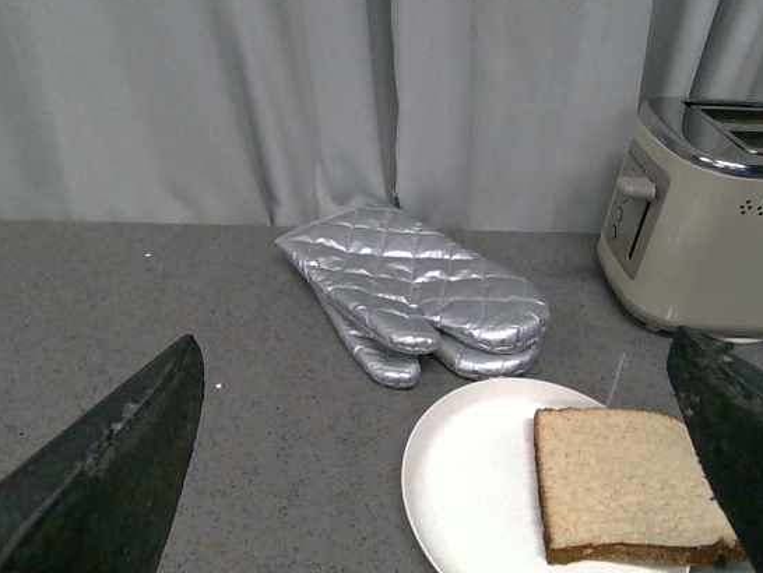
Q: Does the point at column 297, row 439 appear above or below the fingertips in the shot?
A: below
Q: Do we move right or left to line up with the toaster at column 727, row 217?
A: right
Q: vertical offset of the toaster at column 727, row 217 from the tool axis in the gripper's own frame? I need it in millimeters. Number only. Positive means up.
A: -137
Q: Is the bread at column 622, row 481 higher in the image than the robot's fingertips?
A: no
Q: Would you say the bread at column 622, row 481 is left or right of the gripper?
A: right
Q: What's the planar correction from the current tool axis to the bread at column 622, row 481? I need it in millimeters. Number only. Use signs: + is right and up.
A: [159, -263]
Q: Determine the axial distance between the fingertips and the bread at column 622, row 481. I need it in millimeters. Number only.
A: 169
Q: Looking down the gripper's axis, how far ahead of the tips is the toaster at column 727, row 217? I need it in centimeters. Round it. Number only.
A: 32
